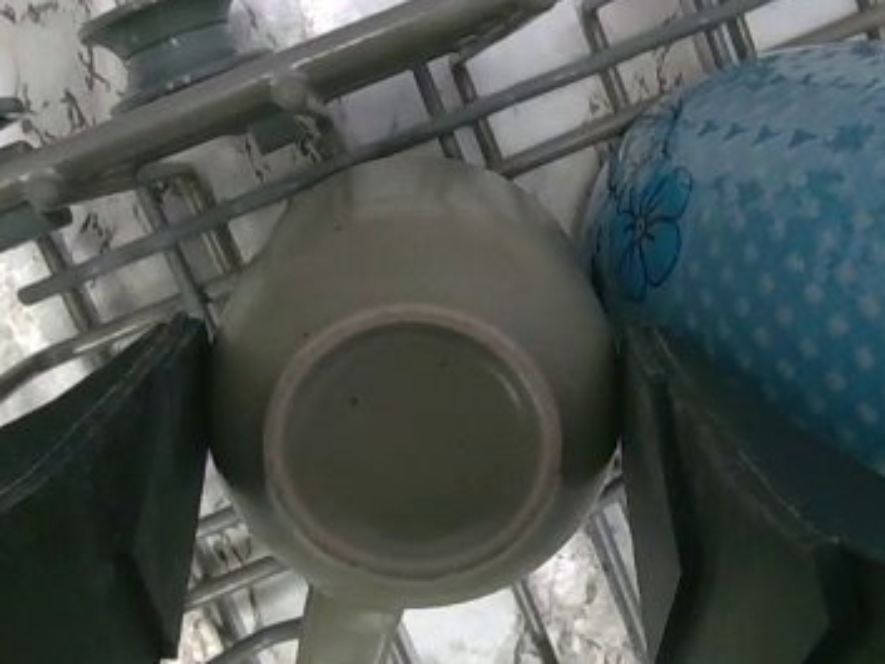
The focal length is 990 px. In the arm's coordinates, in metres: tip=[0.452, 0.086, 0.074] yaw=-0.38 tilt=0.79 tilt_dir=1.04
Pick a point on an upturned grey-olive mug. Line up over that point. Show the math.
Upturned grey-olive mug: pixel (404, 364)
Going straight down, the gripper lands at: (417, 349)
Error right in the picture ≈ -0.005 m
Error up in the picture ≈ 0.004 m
Picture right, in the arm's axes = (cos(yaw), sin(yaw)) = (cos(-0.38), sin(-0.38)) = (0.929, -0.371)
Picture up, in the arm's axes = (-sin(yaw), cos(yaw)) = (0.371, 0.929)
Move = error right × picture right + error up × picture up = -0.005 × (0.929, -0.371) + 0.004 × (0.371, 0.929) = (-0.003, 0.006) m
New position = tip + move = (0.452, 0.086) + (-0.003, 0.006) = (0.449, 0.092) m
Length of the move = √((-0.003)² + 0.006²) = 0.007 m
Lined up before moving (within 0.02 m)? 0.007 < 0.02, so yes
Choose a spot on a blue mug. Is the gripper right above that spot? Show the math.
Blue mug: pixel (831, 264)
Going straight down, the gripper lands at: (417, 349)
Error right in the picture ≈ 0.046 m
Error up in the picture ≈ 0.017 m
Picture right, in the arm's axes = (cos(yaw), sin(yaw)) = (cos(-0.38), sin(-0.38)) = (0.929, -0.371)
Picture up, in the arm's axes = (-sin(yaw), cos(yaw)) = (0.371, 0.929)
Move = error right × picture right + error up × picture up = 0.046 × (0.929, -0.371) + 0.017 × (0.371, 0.929) = (0.049, -0.001) m
New position = tip + move = (0.452, 0.086) + (0.049, -0.001) = (0.501, 0.085) m
Length of the move = √(0.049² + (-0.001)²) = 0.049 m
Lined up (within 0.02 m)? 0.049 ≥ 0.02, so no
